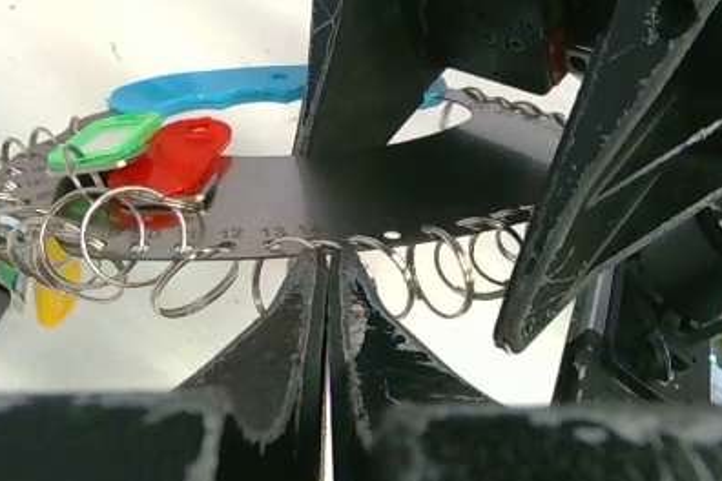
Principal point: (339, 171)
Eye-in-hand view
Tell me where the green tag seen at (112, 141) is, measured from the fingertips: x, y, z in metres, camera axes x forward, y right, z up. (0.024, -0.053, 0.027)
